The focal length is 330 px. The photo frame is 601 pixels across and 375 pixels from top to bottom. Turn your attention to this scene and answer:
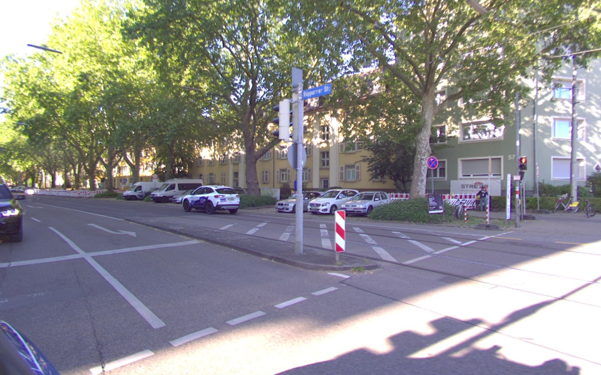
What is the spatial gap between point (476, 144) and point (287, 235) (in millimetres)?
21056

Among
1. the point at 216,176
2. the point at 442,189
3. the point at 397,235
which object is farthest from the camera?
the point at 216,176

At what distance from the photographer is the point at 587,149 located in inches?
999

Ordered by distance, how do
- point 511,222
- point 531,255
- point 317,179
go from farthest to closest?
point 317,179 > point 511,222 > point 531,255

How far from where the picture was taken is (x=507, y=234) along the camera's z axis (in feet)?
40.5

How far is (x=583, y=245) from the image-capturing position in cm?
962

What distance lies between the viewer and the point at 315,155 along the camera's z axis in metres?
38.1

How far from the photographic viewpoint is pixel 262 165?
44923 mm

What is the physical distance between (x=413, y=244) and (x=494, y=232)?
18.9 feet

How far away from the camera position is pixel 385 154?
2705 cm

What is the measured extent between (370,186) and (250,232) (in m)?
23.1

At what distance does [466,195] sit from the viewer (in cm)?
2580

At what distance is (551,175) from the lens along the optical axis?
24689 millimetres

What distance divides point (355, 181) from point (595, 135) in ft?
62.2

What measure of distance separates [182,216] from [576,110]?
2905cm

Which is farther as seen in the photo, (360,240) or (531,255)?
(360,240)

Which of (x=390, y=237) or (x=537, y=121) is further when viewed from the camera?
(x=537, y=121)

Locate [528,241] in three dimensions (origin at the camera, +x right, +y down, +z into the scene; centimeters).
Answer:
(687, 158, 1025)

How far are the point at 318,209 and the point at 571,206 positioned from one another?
49.6 feet

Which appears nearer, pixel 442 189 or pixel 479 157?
pixel 479 157

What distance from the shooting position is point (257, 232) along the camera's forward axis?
39.7 ft

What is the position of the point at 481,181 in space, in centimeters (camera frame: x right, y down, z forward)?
(1348, -45, 2519)

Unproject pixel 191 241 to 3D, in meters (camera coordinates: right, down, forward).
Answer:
(-3.23, 1.55, 9.79)
